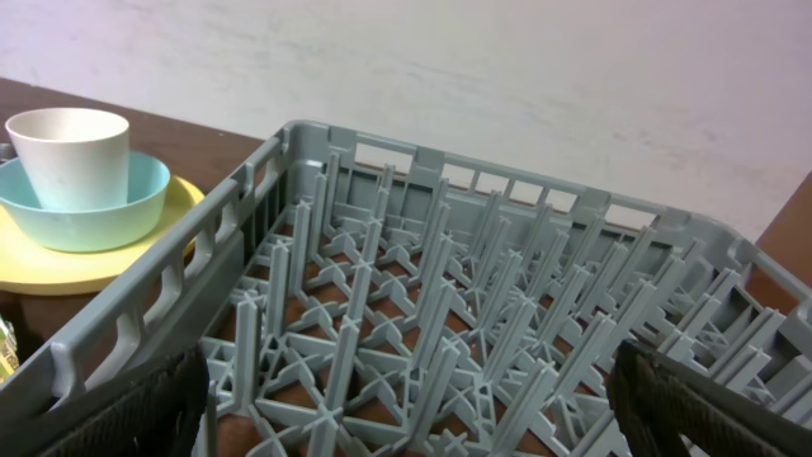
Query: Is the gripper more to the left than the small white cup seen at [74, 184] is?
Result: No.
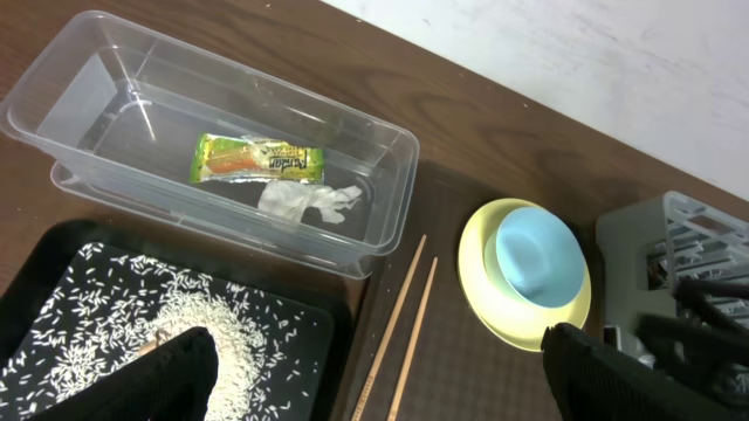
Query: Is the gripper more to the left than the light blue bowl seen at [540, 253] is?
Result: Yes.
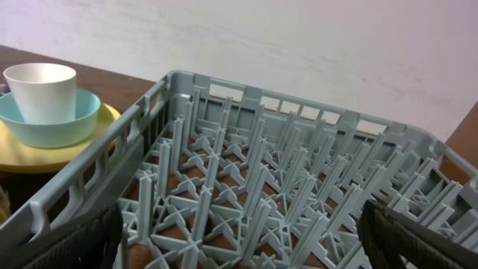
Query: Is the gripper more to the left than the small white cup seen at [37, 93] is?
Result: No.
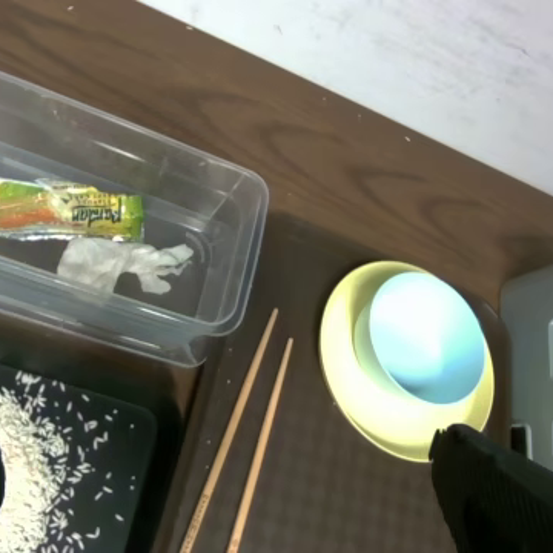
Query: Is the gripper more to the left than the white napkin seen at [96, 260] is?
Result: No.
